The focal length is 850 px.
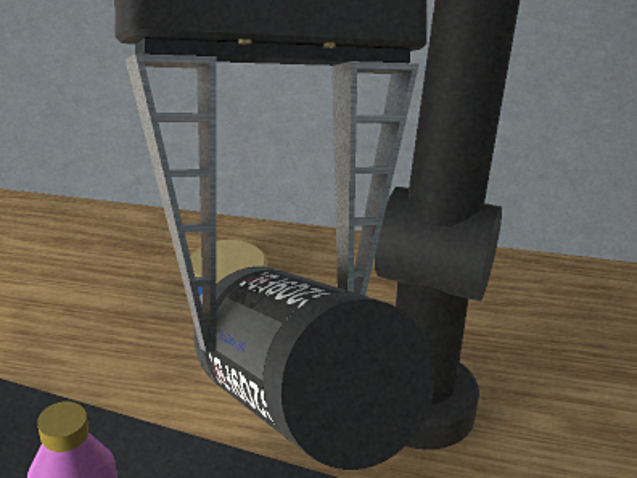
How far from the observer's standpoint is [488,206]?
638 millimetres

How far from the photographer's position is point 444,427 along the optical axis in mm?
707

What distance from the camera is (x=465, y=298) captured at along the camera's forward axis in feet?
2.200

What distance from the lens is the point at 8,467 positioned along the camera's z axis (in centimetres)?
68.4

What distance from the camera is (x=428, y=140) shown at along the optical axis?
61.0cm

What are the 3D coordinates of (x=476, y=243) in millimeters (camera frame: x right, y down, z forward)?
(112, 3, 619)

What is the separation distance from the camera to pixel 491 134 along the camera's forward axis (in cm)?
60.8

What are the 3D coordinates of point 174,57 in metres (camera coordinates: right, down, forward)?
(-0.051, -0.064, 0.294)

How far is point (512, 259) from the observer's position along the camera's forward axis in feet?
3.143

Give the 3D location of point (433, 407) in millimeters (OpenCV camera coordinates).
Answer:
(94, 138, 715)

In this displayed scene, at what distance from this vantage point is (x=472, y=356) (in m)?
0.823

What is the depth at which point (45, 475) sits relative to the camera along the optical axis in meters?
0.522
